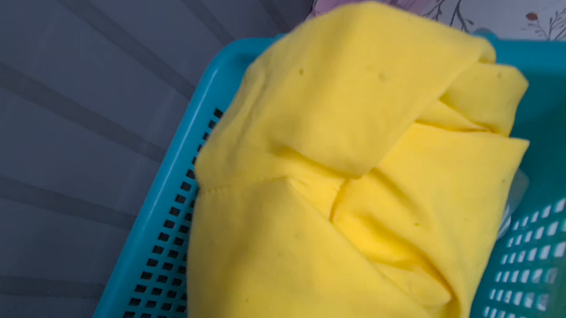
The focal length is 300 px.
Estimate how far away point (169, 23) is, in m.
0.226
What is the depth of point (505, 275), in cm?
16.4
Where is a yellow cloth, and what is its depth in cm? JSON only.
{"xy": [359, 160], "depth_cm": 10.3}
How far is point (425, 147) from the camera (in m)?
0.111
